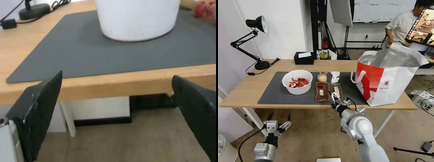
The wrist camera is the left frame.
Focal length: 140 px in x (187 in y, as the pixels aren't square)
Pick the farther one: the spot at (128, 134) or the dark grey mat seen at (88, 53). Probably the spot at (128, 134).
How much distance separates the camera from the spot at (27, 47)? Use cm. It's roughly 41.6 cm from the lens.
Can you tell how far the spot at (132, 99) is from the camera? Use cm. I'd say 123.3 cm.
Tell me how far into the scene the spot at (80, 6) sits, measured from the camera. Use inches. Somewhere near 28.2 in.
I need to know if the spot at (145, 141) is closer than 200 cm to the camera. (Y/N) Y
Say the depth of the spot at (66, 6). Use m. It's roughly 0.780 m from the lens.
